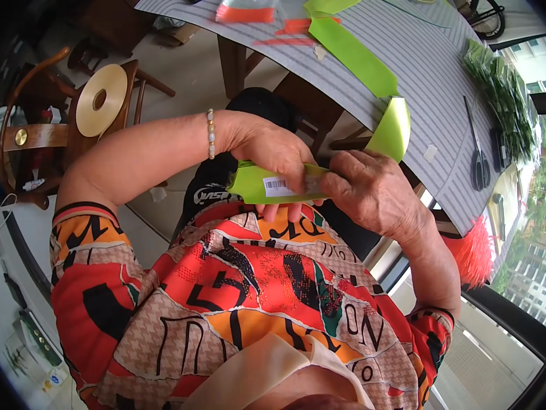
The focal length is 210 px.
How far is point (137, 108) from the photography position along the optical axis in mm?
667

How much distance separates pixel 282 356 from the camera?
12.5 cm

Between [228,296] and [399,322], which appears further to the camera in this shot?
[399,322]

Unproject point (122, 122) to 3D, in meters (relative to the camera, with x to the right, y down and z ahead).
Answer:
(-0.522, -0.281, 0.542)

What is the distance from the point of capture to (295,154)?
21.8 centimetres

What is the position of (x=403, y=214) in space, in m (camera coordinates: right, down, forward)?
(0.137, 0.010, 0.189)

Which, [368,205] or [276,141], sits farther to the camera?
[276,141]

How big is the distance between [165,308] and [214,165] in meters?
0.331

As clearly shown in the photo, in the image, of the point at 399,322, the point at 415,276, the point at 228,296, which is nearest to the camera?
the point at 228,296

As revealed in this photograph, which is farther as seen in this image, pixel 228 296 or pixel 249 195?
pixel 249 195

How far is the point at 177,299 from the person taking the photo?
14.9 centimetres

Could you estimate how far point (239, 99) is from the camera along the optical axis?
1.391 feet

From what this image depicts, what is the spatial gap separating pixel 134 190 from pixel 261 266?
16.3 cm

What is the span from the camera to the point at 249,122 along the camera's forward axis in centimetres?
20.5

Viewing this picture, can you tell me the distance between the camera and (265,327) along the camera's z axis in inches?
6.50

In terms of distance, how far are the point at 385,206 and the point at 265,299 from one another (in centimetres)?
14.8

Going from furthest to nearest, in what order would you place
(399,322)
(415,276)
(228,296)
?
(415,276)
(399,322)
(228,296)

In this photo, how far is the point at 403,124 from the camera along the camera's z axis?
26.0 cm

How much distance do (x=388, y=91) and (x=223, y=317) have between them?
0.367 meters

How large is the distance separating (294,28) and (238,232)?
12.56 inches

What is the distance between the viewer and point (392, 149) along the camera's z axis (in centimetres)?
27.9

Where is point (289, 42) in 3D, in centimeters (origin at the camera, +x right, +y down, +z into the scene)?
(2.3, -24.7, 24.7)

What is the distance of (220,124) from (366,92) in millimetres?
226
